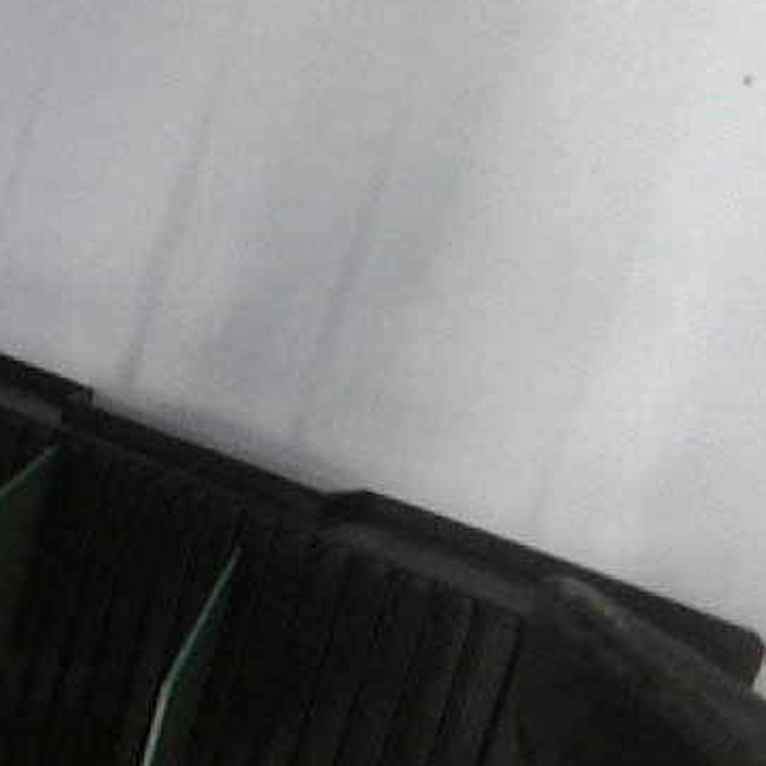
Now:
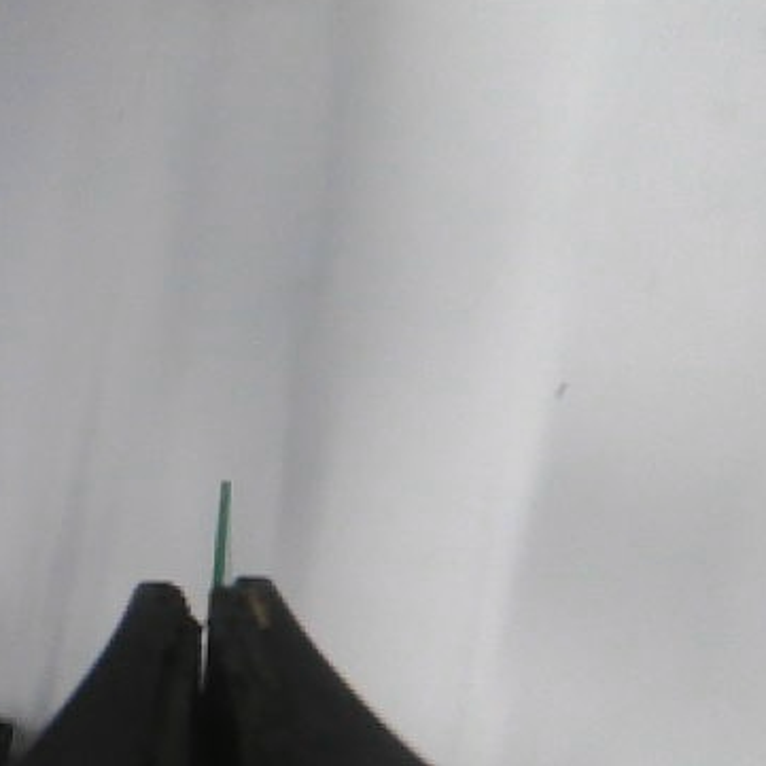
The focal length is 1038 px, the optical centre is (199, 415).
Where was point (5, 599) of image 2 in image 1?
[101, 267]
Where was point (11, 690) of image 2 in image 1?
[95, 357]
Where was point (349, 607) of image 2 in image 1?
[465, 292]
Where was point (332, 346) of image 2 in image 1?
[495, 10]
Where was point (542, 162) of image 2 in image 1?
out of view
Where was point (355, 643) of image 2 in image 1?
[466, 330]
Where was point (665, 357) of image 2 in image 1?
out of view
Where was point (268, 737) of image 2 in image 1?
on the gripper
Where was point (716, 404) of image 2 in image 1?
out of view
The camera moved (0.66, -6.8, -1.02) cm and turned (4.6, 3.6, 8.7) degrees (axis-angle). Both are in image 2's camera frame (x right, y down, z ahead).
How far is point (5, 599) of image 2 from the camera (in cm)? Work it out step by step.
In image 1: (101, 267)
Lens distortion: small
Corrected for the turn = (101, 267) rotated by (-4.6, -3.6, -8.7) degrees = (21, 371)
Disparity in y = 371 - 599 = -228 px
Pixels from centre = 371 - 415 = -44 px
Depth = (focal length * move down - pixels from centre * move ahead) / disparity = (1038 * (-6.8) - (-44) * (-1.02)) / (-228) = (-7058.4 - 44.88) / (-228) = -7103.28 / (-228) = 31.2 cm
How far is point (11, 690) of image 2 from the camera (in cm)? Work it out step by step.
In image 1: (95, 357)
Lens distortion: small
Corrected for the turn = (95, 357) rotated by (-4.6, -3.6, -8.7) degrees = (28, 461)
Disparity in y = 461 - 690 = -229 px
Pixels from centre = 461 - 415 = 46 px
Depth = (focal length * move down - pixels from centre * move ahead) / disparity = (1038 * (-6.8) - 46 * (-1.02)) / (-229) = (-7058.4 - (-46.92)) / (-229) = -7011.48 / (-229) = 30.6 cm
